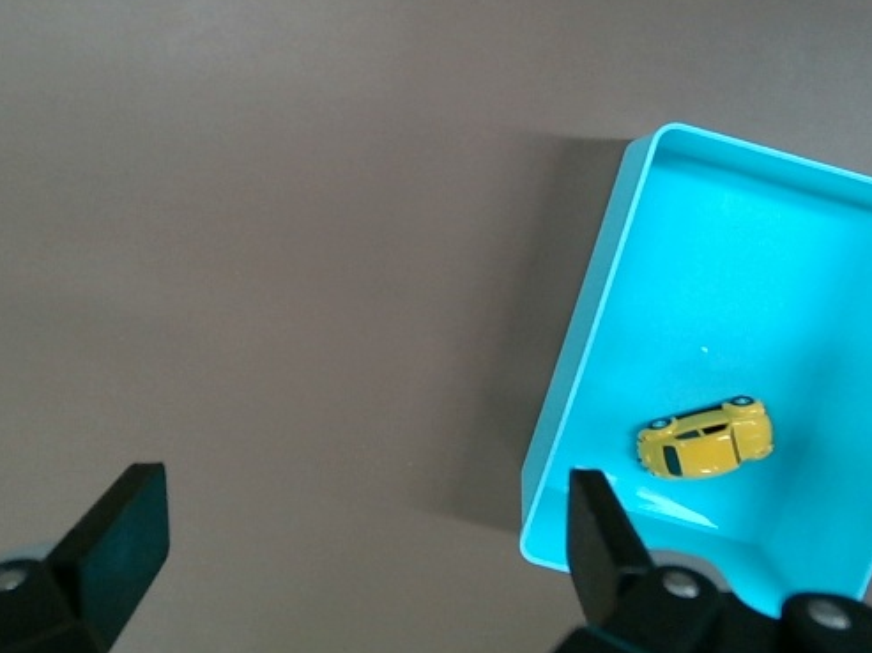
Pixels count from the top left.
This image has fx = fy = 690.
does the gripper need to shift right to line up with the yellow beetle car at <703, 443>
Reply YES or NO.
YES.
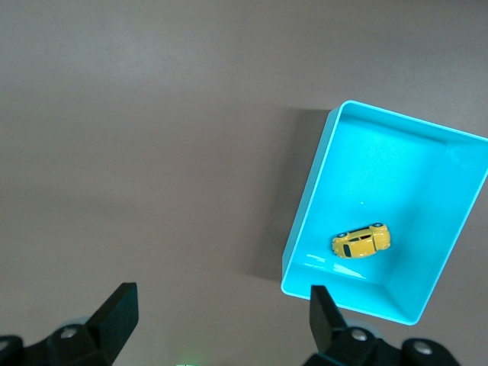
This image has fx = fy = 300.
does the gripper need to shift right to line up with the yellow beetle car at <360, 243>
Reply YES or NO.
YES.
